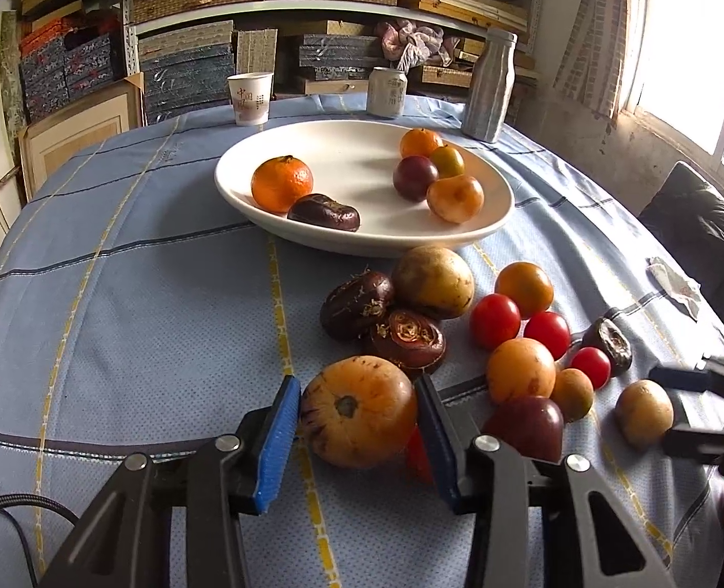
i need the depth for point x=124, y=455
I'd estimate 10.5 centimetres.

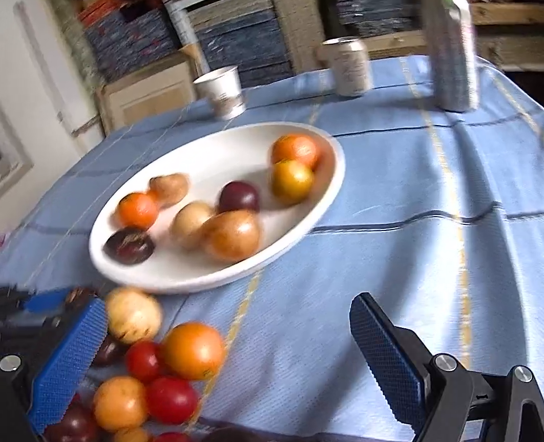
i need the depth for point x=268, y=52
I'd estimate 125.9 centimetres.

